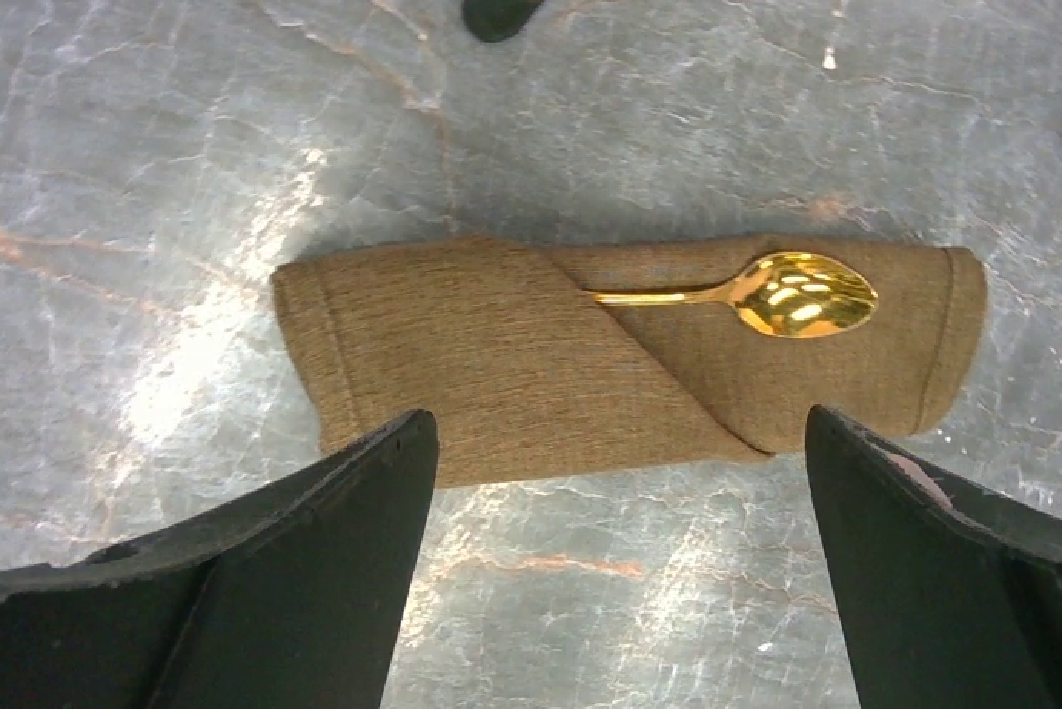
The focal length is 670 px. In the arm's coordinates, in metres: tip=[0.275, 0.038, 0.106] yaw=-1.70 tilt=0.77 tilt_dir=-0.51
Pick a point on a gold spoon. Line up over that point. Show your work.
Gold spoon: pixel (799, 297)
Going straight down, the gripper lands at: (548, 364)
Offset right in the image ≈ 0.094 m
Offset up in the image ≈ 0.017 m
Image right, in the arm's axes = (cos(yaw), sin(yaw)) = (cos(-1.70), sin(-1.70)) = (-0.129, -0.992)
Image up, in the arm's axes = (-sin(yaw), cos(yaw)) = (0.992, -0.129)
Move = offset right × image right + offset up × image up = 0.094 × (-0.129, -0.992) + 0.017 × (0.992, -0.129) = (0.005, -0.095) m
Goal = tip + move = (0.275, 0.038) + (0.005, -0.095) = (0.280, -0.057) m
Length of the move = √(0.005² + (-0.095)²) = 0.095 m
Lined up before the move (within 0.02 m)? 0.095 ≥ 0.02, so no
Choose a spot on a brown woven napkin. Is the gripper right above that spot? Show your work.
Brown woven napkin: pixel (455, 328)
Going straight down, the gripper lands at: (548, 364)
Offset right in the image ≈ -0.029 m
Offset up in the image ≈ 0.013 m
Image right, in the arm's axes = (cos(yaw), sin(yaw)) = (cos(-1.70), sin(-1.70)) = (-0.129, -0.992)
Image up, in the arm's axes = (-sin(yaw), cos(yaw)) = (0.992, -0.129)
Move = offset right × image right + offset up × image up = -0.029 × (-0.129, -0.992) + 0.013 × (0.992, -0.129) = (0.017, 0.027) m
Goal = tip + move = (0.275, 0.038) + (0.017, 0.027) = (0.292, 0.065) m
Length of the move = √(0.017² + 0.027²) = 0.032 m
Lined up (within 0.02 m)? 0.032 ≥ 0.02, so no
